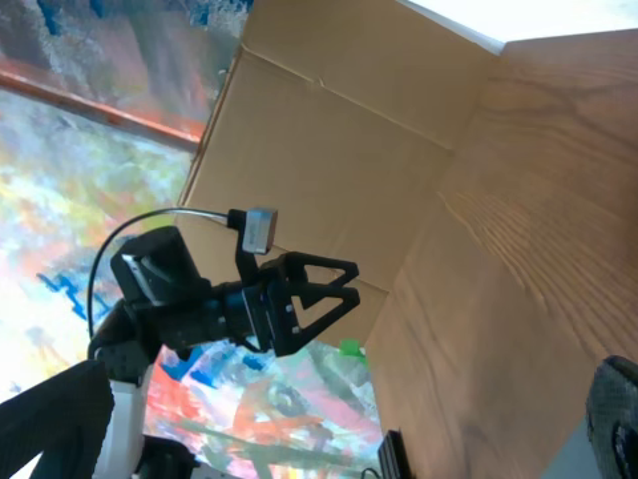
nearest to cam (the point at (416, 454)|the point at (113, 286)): the point at (416, 454)
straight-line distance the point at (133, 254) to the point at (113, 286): 82.0 cm
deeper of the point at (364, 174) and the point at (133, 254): the point at (364, 174)
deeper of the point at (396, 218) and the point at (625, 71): the point at (396, 218)
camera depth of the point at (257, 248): 40.6 cm
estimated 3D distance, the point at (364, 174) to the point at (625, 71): 53.4 cm
